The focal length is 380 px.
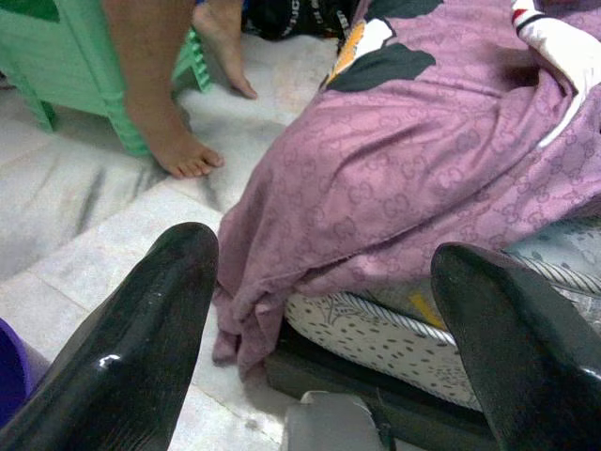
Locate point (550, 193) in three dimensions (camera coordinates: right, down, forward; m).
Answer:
(0.131, -0.016, 0.201)

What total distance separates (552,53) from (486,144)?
0.282 ft

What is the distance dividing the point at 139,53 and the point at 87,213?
1.228 ft

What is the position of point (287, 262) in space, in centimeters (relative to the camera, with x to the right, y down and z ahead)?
(-1.1, 2.8, 27.3)

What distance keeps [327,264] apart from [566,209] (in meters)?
0.14

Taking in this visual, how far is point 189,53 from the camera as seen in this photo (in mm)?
908

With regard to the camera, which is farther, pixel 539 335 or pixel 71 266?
pixel 71 266

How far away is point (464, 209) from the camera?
0.22 m

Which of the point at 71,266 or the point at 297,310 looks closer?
the point at 297,310

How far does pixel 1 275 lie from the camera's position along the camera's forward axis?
693 millimetres

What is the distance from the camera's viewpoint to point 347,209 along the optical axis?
23.7cm

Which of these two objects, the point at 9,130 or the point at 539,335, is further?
the point at 9,130

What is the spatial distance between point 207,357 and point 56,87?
2.129ft

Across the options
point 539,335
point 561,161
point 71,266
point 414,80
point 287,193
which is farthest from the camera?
point 71,266

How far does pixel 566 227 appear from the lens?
0.25 metres

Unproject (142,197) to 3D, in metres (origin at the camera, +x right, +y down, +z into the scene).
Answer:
(-0.343, -0.055, 0.809)

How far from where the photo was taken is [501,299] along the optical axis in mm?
69

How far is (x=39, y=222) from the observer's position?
0.77 m

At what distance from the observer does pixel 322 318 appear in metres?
0.33

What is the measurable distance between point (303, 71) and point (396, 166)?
0.93m

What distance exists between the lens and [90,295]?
669mm

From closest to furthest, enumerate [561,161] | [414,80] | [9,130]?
[561,161], [414,80], [9,130]

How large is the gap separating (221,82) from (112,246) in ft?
1.78
